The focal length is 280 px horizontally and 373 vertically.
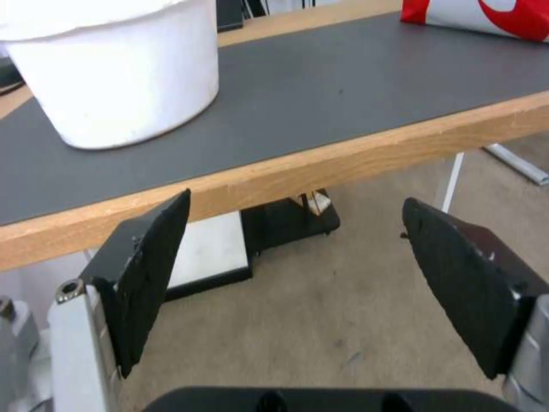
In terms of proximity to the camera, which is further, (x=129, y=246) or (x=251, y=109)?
(x=251, y=109)

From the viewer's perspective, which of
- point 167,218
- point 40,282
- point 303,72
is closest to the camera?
point 167,218

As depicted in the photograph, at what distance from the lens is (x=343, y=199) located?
1.445 m

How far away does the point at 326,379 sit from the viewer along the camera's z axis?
880mm

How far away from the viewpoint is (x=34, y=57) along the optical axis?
0.786ft

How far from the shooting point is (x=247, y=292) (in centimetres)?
113.7

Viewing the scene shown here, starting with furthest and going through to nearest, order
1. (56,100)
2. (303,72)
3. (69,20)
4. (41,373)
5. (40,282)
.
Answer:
1. (40,282)
2. (303,72)
3. (56,100)
4. (69,20)
5. (41,373)

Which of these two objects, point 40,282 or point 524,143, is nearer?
point 40,282

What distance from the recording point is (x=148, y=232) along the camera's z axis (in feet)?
0.317

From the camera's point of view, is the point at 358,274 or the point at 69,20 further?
the point at 358,274

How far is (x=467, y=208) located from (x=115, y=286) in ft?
5.067

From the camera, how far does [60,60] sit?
0.238 meters

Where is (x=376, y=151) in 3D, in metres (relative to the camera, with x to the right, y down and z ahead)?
(0.088, -0.037, 0.245)

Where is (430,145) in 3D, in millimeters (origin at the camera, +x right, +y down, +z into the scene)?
(140, -43, 252)

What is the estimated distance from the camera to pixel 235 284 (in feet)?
3.852

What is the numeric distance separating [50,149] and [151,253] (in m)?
0.311

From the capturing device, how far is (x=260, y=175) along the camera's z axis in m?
0.237

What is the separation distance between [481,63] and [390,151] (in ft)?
0.624

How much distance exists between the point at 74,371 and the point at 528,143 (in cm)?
211.9

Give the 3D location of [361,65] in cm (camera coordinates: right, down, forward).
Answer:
(11.7, -14.5, 37.7)

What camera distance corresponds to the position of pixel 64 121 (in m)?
0.280

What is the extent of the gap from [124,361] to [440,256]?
10.7cm

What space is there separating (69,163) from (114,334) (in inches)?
10.71
